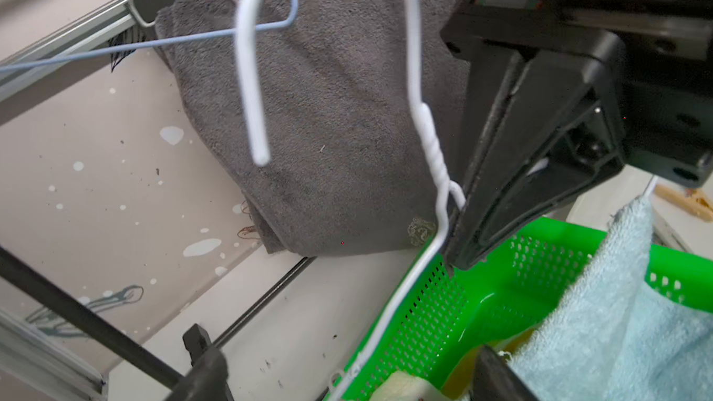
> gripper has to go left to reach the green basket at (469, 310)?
no
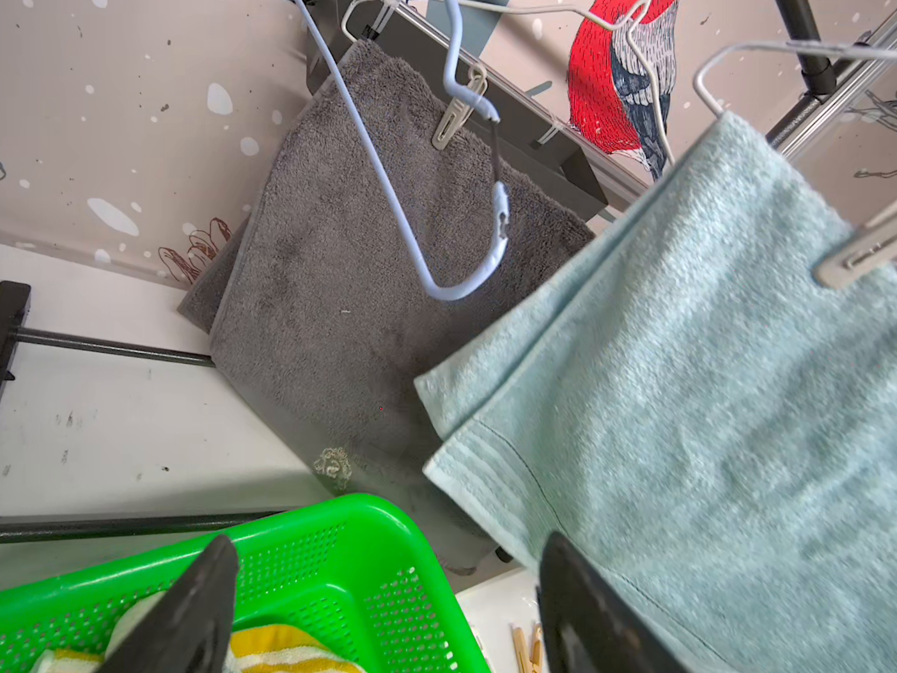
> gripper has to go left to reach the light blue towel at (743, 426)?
no
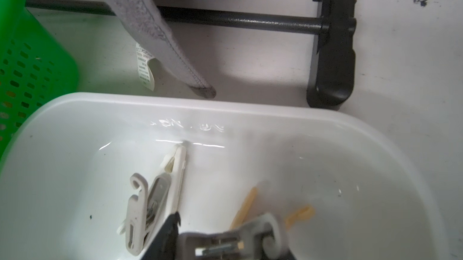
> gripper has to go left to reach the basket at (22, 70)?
yes
